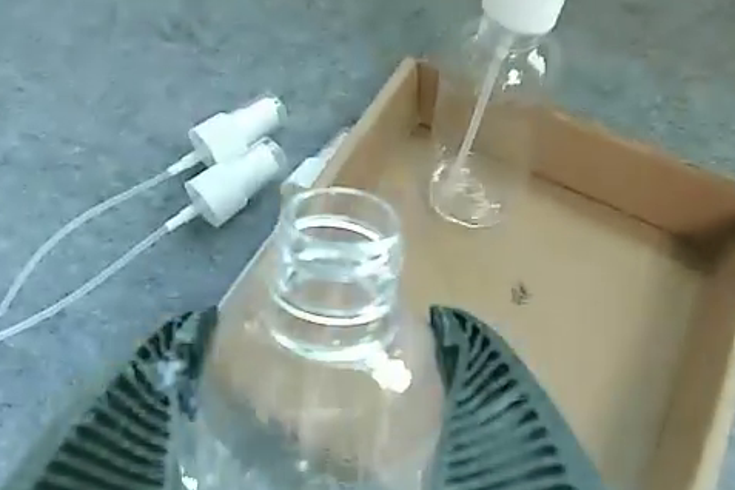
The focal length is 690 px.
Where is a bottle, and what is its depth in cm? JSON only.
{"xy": [495, 71], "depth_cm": 22.7}
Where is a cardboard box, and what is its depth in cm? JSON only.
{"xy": [640, 253], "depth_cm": 28.4}
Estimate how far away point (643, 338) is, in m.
0.27
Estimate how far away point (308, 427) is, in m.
0.11
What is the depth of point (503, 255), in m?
0.29
